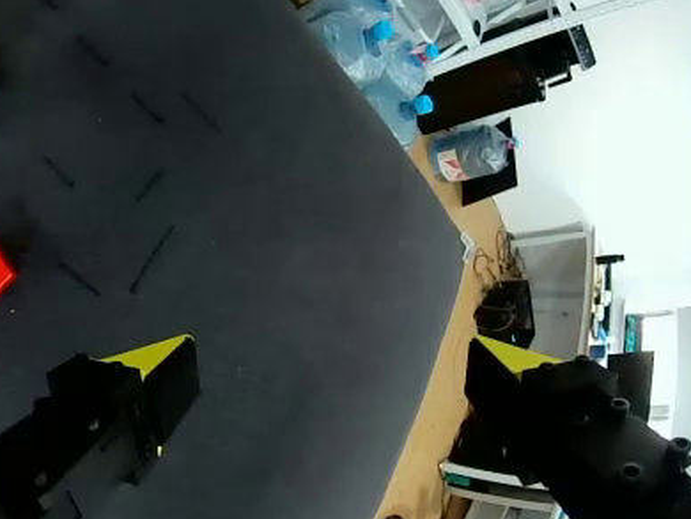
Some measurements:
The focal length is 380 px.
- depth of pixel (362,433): 384 millimeters
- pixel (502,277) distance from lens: 2380 millimeters
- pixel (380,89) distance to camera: 1103 millimeters
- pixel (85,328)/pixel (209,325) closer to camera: Pixel (85,328)
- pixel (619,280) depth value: 2254 millimeters
